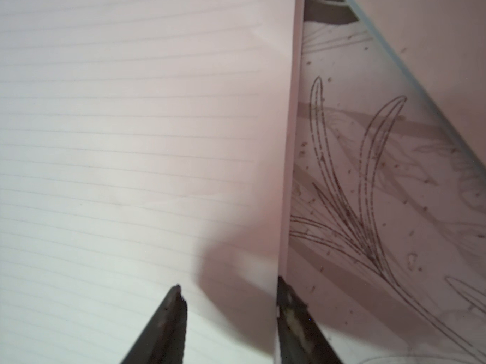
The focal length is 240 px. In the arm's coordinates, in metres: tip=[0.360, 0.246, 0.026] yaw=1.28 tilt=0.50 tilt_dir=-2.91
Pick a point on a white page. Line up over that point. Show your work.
White page: at (132, 65)
Going straight down, the gripper lands at: (237, 285)
Error right in the picture ~ -0.045 m
Error up in the picture ~ 0.092 m
Picture right, in the arm's axes = (cos(yaw), sin(yaw)) = (cos(1.28), sin(1.28)) = (0.287, 0.958)
Picture up, in the arm's axes = (-sin(yaw), cos(yaw)) = (-0.958, 0.287)
Move = error right * picture right + error up * picture up = -0.045 * (0.287, 0.958) + 0.092 * (-0.958, 0.287) = (-0.101, -0.017) m
Target = tip + move = (0.360, 0.246) + (-0.101, -0.017) = (0.259, 0.229) m
Distance to move = sqrt((-0.101)**2 + (-0.017)**2) = 0.102 m
Lined up before moving (within 0.02 m)? 0.102 >= 0.02, so no
